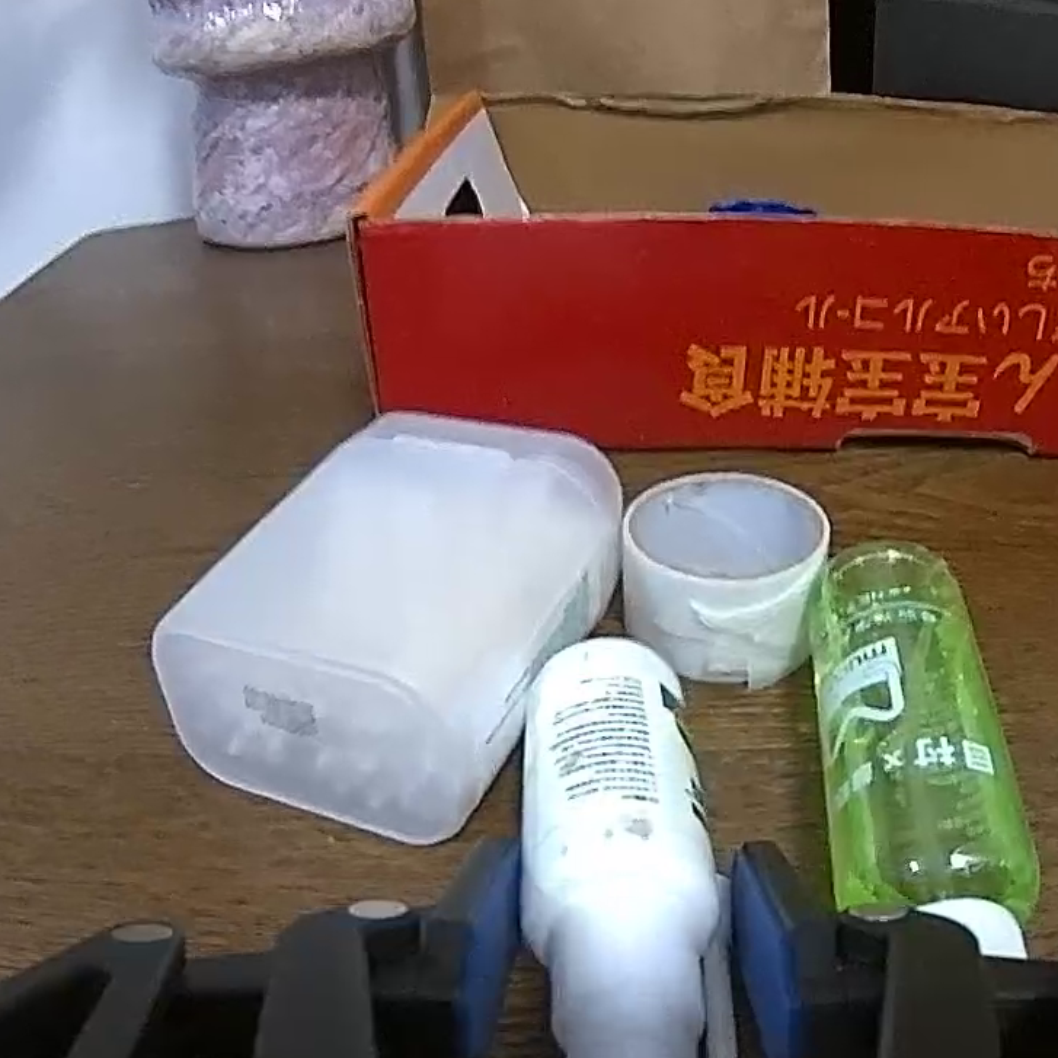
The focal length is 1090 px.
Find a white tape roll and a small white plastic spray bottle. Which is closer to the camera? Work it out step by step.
White tape roll: at (713, 626), depth ≈ 21.7 cm
Small white plastic spray bottle: at (625, 895), depth ≈ 12.8 cm
Compare the depths: 12.8 < 21.7
Closer: small white plastic spray bottle
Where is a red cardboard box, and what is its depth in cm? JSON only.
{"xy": [1054, 284], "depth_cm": 27.4}
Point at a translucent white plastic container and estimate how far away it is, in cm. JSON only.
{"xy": [349, 665], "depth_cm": 17.5}
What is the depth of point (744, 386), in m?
0.295
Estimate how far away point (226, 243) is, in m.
0.503
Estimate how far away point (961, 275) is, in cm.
27.3
